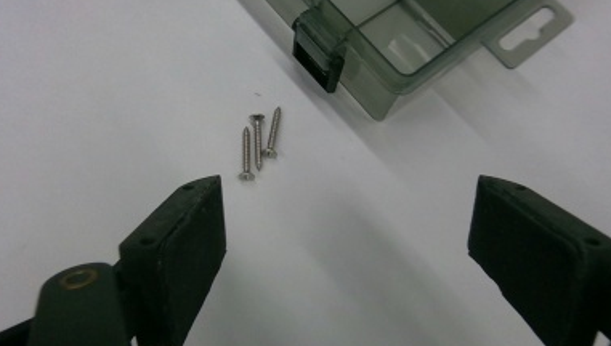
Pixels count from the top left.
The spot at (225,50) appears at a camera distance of 0.168 m.
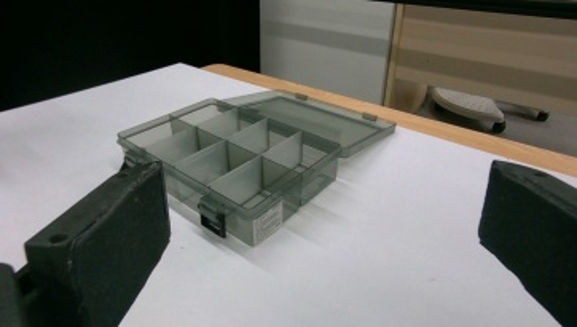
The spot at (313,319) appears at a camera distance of 0.225 m.
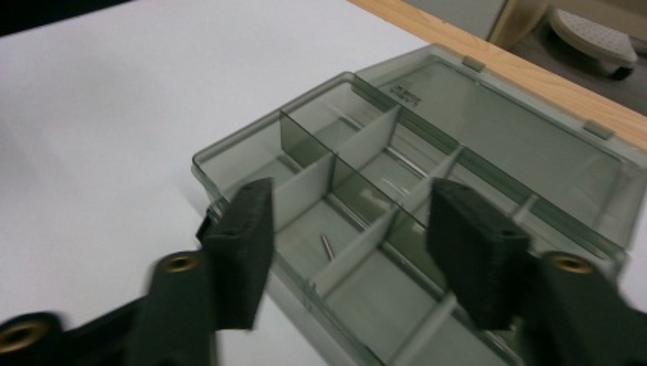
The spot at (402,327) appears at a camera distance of 0.174 m.
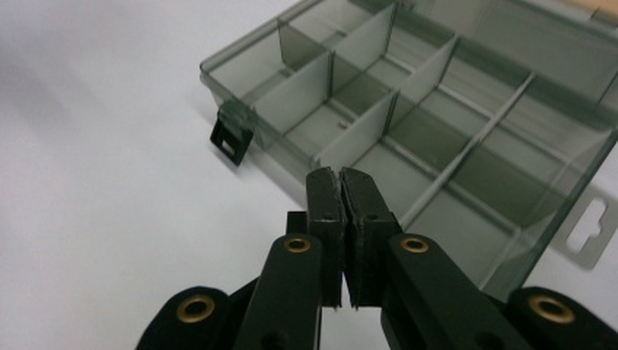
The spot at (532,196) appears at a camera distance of 0.148 m.
